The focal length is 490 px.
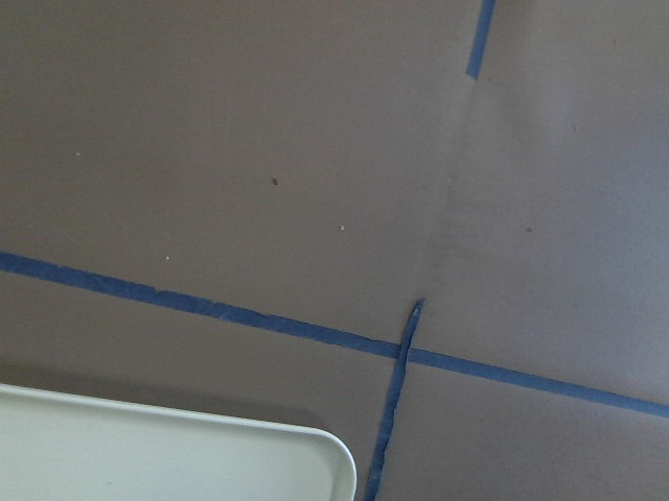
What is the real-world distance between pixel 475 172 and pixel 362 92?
0.101 m

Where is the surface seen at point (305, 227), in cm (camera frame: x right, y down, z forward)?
(-1.9, -1.7, 31.6)

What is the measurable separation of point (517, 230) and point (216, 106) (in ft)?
0.761

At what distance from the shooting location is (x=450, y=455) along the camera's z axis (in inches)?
13.51

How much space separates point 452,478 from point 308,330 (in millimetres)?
151

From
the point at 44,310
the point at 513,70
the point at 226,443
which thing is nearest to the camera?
the point at 44,310

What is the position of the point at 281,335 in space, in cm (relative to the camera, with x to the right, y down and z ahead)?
(-3.4, 5.2, 30.9)

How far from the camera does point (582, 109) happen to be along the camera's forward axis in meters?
0.387

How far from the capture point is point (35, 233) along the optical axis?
0.884ft

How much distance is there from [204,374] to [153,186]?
0.384ft

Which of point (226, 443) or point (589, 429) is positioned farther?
point (589, 429)

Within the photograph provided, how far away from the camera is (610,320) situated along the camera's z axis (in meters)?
0.390

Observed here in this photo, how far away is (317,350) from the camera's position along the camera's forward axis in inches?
12.45

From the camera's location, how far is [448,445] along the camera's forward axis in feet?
1.127

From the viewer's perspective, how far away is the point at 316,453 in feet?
1.020

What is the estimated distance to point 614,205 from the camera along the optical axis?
394mm

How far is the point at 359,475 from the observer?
322 mm

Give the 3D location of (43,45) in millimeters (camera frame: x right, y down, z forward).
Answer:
(-165, -118, 273)

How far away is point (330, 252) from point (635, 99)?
0.295 metres

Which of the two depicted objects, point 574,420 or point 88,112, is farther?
point 574,420

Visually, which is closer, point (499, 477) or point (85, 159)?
point (85, 159)

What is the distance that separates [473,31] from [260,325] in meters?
0.261

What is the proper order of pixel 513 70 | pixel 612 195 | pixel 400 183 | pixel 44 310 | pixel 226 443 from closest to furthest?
pixel 44 310
pixel 226 443
pixel 400 183
pixel 513 70
pixel 612 195
